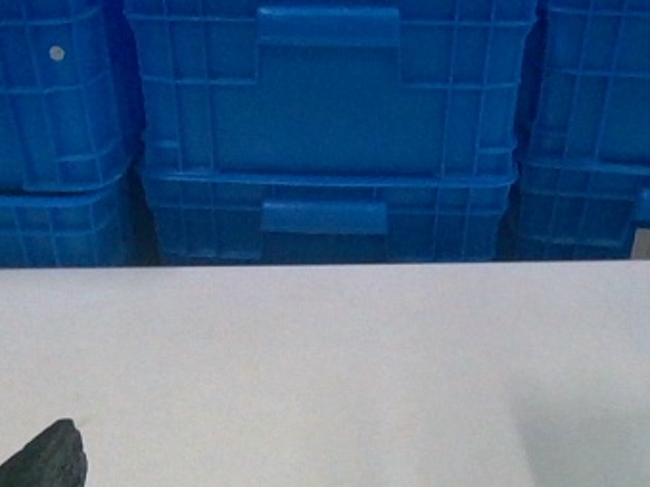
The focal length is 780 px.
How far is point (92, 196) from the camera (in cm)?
59.6
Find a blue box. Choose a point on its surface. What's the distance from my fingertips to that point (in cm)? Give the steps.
Where the fingertips would meet: pixel (407, 430), depth ≈ 10.0 cm
Blue box: pixel (367, 71), depth ≈ 58.8 cm
Ahead = object depth - fingertip depth = 58.8 - 10.0 = 48.8 cm
Right of the fingertips ≈ 1.1 cm
Down from the fingertips ≈ -16.2 cm
Distance = √(ahead² + right² + down²) = √(48.8² + 1.1² + (-16.2)²) = 51.4 cm
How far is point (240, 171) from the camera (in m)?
0.636
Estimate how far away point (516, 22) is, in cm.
57.1
